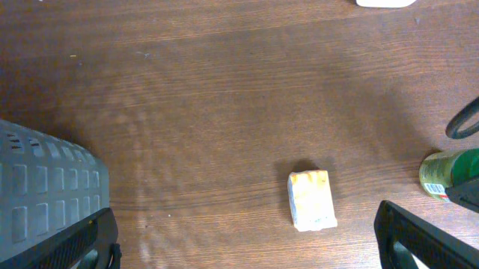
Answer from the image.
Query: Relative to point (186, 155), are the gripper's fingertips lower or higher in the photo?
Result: Lower
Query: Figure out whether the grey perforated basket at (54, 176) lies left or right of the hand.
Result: Left
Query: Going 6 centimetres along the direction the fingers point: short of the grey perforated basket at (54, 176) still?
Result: Yes
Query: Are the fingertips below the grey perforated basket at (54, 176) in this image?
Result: Yes
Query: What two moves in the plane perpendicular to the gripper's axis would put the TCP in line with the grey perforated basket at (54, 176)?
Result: 18.5 centimetres left, 7.1 centimetres down
